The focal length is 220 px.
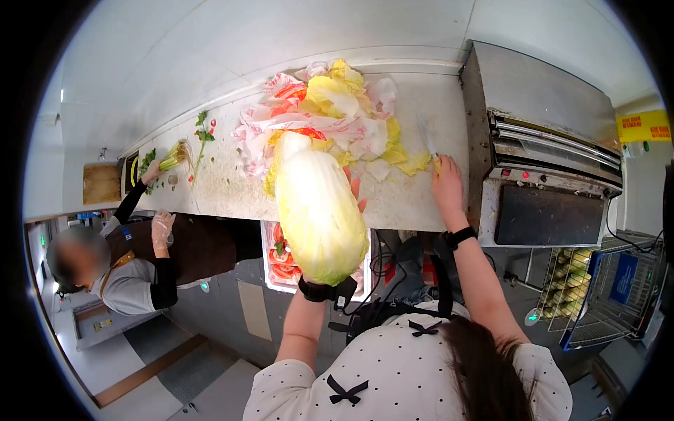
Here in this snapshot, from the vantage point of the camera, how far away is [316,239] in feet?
0.754

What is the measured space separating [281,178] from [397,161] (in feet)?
1.086

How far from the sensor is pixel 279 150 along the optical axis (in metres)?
0.481

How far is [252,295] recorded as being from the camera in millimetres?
1719

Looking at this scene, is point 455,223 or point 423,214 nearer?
point 455,223

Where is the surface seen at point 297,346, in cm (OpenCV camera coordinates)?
(-10.1, 24.0, 33.2)

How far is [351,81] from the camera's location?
0.462 m

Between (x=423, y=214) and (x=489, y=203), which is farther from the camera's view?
(x=423, y=214)

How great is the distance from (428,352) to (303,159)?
0.915ft

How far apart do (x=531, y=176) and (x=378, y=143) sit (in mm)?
365

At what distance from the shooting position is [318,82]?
0.433 meters

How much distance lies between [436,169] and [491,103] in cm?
19.8

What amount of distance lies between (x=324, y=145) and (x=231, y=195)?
1.263ft

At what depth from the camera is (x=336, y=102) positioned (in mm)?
452

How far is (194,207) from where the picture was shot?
707mm

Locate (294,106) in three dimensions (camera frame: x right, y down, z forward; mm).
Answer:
(-137, -254, 444)

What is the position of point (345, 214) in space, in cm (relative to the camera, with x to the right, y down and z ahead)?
(-0.8, -0.2, 24.2)

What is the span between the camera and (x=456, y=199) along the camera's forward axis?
0.402m

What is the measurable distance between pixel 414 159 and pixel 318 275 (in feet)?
1.252

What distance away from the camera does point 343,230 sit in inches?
9.32
